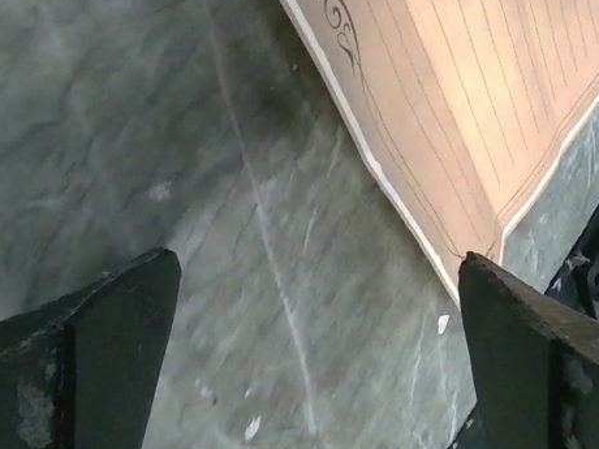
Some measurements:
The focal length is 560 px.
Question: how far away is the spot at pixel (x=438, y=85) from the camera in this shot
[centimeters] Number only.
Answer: 21.6

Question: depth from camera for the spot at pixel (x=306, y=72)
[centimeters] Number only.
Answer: 17.5

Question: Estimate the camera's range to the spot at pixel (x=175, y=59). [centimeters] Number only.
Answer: 14.7

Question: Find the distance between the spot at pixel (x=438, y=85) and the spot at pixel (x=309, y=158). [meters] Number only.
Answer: 0.068

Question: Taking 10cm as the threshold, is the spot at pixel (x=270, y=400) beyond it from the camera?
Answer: yes

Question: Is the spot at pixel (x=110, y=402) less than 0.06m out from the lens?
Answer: no

